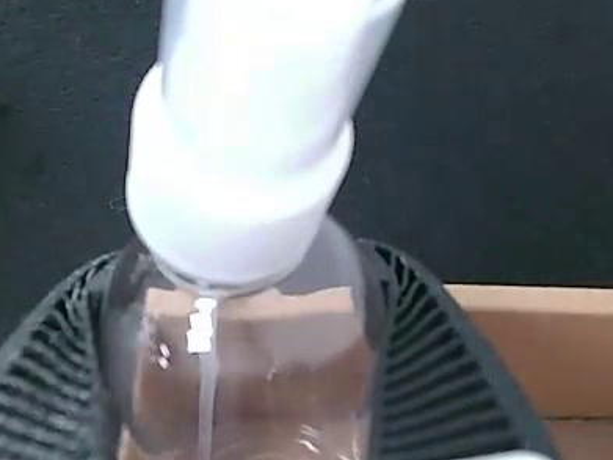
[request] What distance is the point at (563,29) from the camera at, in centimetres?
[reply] It's roughly 24.0 centimetres from the lens.
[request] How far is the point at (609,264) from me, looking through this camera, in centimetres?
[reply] Roughly 19.5 centimetres.
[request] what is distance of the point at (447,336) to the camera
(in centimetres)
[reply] Estimated at 10.7 centimetres.
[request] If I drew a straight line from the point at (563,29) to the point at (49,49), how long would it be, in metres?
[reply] I'd say 0.176 metres.
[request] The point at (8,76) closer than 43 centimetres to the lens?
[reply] yes
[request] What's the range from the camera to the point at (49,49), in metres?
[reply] Looks like 0.237 metres.
